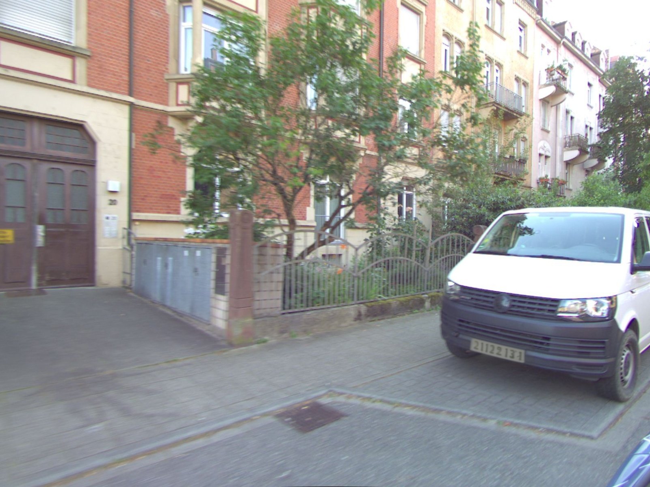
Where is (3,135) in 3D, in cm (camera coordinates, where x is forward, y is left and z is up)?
(858, 675, 218)

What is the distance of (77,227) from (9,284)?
1713 mm

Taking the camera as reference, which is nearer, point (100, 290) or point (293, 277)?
point (293, 277)

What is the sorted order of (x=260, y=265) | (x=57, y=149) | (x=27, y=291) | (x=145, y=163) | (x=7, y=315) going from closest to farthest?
(x=260, y=265), (x=7, y=315), (x=27, y=291), (x=57, y=149), (x=145, y=163)

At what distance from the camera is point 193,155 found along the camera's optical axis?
598 cm

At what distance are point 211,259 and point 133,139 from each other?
5.83 metres

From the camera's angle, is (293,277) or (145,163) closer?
(293,277)

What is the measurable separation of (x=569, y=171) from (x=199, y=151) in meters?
31.5

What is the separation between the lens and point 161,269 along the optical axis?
773cm

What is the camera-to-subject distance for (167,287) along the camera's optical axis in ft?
24.2

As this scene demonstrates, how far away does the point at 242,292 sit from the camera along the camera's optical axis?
17.4 feet

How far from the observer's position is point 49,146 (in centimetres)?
919

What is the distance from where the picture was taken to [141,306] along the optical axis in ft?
24.6

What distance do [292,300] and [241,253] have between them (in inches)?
64.7

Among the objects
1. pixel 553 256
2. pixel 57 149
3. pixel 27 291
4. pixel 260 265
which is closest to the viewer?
pixel 553 256

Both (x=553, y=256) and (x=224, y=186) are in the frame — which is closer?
(x=553, y=256)

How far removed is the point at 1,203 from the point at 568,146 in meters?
31.7

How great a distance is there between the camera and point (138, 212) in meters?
10.2

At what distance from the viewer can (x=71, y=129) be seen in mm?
9383

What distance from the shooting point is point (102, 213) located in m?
9.65

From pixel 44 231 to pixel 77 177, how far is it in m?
1.38

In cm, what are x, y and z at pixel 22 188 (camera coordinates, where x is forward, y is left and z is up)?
(887, 656, 114)

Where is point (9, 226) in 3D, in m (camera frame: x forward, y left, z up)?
(8.73, 6.71, 0.35)
